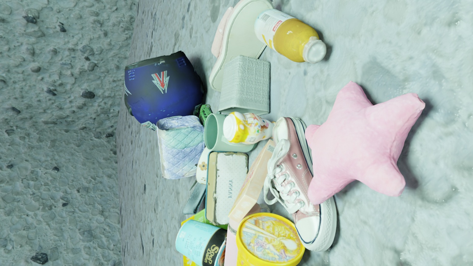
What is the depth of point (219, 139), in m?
0.707
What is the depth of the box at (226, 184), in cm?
79.7
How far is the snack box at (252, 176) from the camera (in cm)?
65.1
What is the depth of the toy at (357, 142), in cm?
45.1
